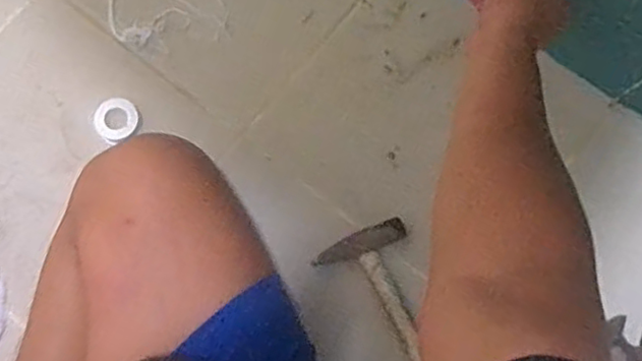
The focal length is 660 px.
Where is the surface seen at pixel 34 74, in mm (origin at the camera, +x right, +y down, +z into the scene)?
(-333, -123, 738)

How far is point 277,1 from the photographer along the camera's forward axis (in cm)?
78.7

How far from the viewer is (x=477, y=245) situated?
41.1cm

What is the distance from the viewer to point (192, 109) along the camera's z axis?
74.8 cm

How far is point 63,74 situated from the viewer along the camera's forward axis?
2.431ft

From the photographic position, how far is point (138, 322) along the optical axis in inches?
20.60

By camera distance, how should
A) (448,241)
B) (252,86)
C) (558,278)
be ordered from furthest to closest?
(252,86), (448,241), (558,278)

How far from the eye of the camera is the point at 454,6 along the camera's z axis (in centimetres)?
80.6

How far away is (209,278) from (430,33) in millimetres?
427

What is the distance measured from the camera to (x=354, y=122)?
76.0 centimetres

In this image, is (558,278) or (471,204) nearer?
(558,278)

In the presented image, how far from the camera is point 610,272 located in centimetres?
74.4

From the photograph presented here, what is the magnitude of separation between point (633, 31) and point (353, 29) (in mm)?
292

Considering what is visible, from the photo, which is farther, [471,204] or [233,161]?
[233,161]

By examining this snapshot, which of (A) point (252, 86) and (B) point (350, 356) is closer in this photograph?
(B) point (350, 356)

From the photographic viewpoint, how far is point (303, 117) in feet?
2.473

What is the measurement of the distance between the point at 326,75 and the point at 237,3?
0.456 feet

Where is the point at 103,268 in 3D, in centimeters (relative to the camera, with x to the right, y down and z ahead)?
(-18.0, 7.3, 53.1)

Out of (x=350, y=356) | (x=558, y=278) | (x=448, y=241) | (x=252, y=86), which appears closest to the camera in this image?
(x=558, y=278)

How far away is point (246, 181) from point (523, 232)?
382mm

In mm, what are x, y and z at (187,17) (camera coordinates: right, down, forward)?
(-159, -194, 771)

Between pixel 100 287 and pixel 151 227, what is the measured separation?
0.065 meters

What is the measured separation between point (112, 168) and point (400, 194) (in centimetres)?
32.1
